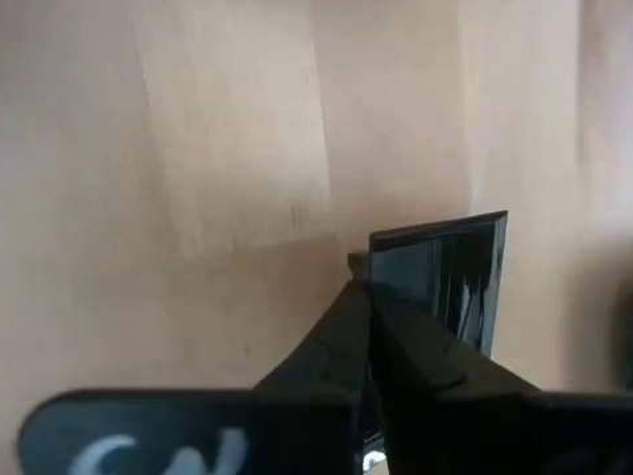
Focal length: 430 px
Work out how far the surface at column 288, row 244 is from the camera's viewpoint.
[1] 56 centimetres
[2] 13 centimetres
[3] 21 centimetres
[4] 34 centimetres
-> [2]
distance the surface at column 344, row 169 and the surface at column 190, row 157
[1] 4 centimetres
[2] 2 centimetres
-> [1]
Next, the distance between the surface at column 288, row 244 and the surface at column 352, row 48.
[1] 14 centimetres
[2] 6 centimetres
[3] 9 centimetres
[4] 22 centimetres
-> [2]
What distance separates the surface at column 344, row 169 from the camera?
[1] 13 centimetres
[2] 7 centimetres
-> [1]
Determine whether the surface at column 256, row 228 is positioned at a distance of less than 30 centimetres from the camera.
[1] No
[2] Yes
-> [2]
Please determine whether the surface at column 418, row 132 is closer to the camera than the surface at column 44, row 202.
[1] No
[2] Yes
-> [1]
What is the true 3D distance from the surface at column 44, row 202 to the surface at column 256, row 228?
[1] 5 centimetres
[2] 2 centimetres
-> [1]
Guess how far the surface at column 352, row 48 is from the lens.
[1] 19 centimetres
[2] 12 centimetres
[3] 8 centimetres
-> [2]
